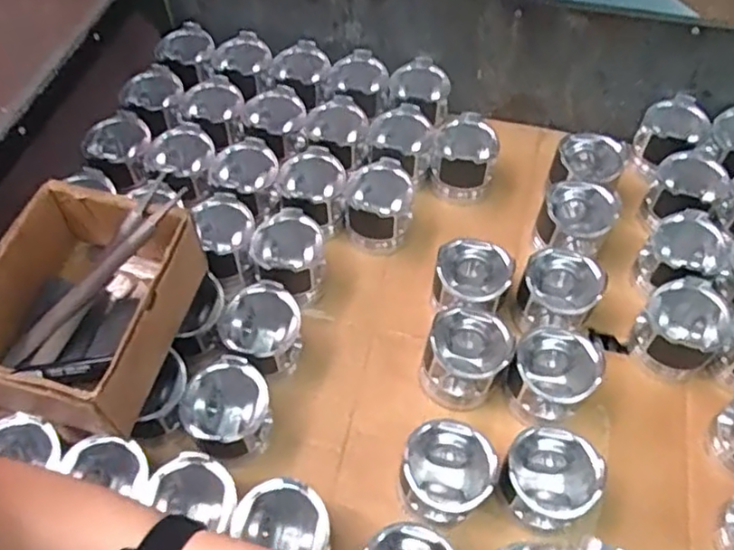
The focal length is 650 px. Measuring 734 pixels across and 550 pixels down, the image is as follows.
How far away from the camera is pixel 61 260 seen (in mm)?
676

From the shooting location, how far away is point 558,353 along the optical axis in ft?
2.196

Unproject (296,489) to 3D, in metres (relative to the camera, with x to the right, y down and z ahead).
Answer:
(-0.061, 0.185, 0.555)

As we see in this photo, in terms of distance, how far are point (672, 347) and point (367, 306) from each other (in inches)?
13.15

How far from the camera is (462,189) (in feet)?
2.739

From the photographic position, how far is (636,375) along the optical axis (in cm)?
70.9

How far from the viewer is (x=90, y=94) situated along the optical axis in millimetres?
777

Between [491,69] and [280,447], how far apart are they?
555mm

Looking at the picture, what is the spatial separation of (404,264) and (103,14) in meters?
0.494

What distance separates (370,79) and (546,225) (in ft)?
1.070

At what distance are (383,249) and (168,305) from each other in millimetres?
294

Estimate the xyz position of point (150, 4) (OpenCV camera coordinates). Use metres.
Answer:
(-0.296, -0.370, 0.886)

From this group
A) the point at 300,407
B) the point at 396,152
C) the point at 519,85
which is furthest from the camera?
the point at 519,85

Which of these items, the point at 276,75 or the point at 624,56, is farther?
the point at 276,75

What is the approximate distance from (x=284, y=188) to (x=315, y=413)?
0.900 feet

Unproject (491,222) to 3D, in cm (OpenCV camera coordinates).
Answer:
(16.2, -6.7, 83.7)

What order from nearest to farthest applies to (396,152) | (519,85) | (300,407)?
(300,407) → (396,152) → (519,85)

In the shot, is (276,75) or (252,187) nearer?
(252,187)

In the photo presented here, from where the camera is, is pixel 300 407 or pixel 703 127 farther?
pixel 703 127

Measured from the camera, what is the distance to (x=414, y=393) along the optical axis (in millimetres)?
692

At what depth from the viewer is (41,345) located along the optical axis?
60.3 cm

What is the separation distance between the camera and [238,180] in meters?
0.798

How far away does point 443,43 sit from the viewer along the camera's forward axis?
88.0cm
